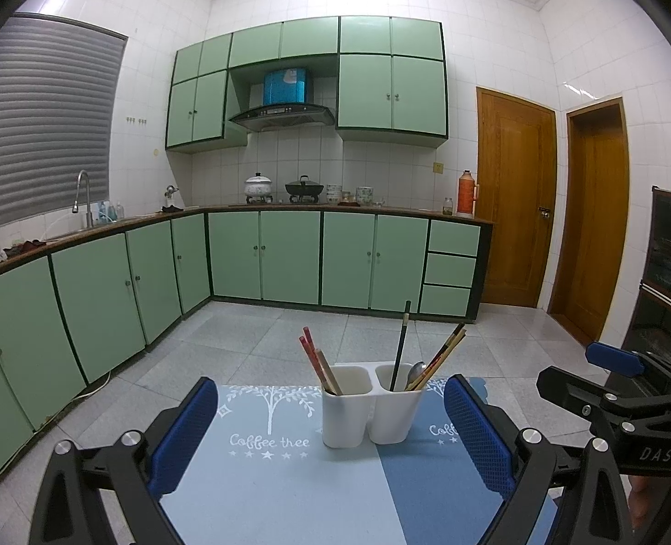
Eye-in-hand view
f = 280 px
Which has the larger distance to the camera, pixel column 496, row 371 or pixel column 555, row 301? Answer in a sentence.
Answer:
Comparing how far pixel column 496, row 371 and pixel column 555, row 301 are from the camera, the farther is pixel column 555, row 301.
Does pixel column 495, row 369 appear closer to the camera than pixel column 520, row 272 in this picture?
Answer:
Yes
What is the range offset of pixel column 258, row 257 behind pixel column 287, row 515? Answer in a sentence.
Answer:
Relative to the camera, pixel column 258, row 257 is deeper than pixel column 287, row 515 by 181 cm.
